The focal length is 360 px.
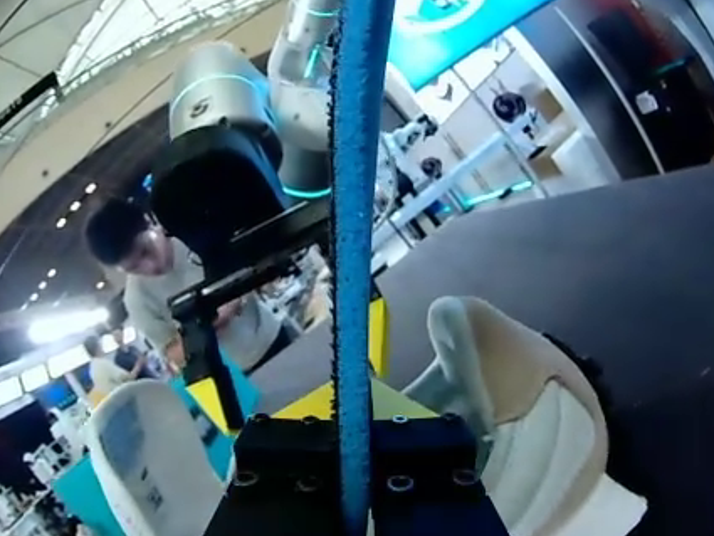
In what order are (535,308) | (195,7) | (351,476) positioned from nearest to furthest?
(351,476)
(535,308)
(195,7)

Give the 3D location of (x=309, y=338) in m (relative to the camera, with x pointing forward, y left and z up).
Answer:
(0.908, 0.122, -0.184)

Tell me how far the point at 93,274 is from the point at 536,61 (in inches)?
298.02

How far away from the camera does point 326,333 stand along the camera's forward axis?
0.84 meters

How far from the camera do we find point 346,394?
0.221 ft

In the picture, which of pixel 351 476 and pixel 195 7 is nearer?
pixel 351 476

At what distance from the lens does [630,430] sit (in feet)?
0.41

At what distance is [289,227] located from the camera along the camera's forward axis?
0.21 metres

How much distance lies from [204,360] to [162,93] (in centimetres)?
635.8

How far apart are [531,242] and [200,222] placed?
15.67 inches

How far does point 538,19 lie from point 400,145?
1.81 m

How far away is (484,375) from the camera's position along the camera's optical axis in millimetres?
103

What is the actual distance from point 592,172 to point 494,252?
161.4 centimetres

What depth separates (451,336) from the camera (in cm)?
11.8

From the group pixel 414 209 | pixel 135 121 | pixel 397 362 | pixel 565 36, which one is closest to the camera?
pixel 397 362

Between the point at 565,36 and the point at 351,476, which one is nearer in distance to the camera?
the point at 351,476

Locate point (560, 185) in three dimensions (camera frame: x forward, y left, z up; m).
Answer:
(1.787, -1.184, 0.462)

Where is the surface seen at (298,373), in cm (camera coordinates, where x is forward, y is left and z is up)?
(67.5, 11.5, -21.0)

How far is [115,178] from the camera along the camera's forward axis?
17.468 feet

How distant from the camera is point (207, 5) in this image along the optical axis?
4333 mm

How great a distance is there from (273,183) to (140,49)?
6.49 metres

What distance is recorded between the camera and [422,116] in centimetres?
278.0

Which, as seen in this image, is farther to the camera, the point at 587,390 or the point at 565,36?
the point at 565,36
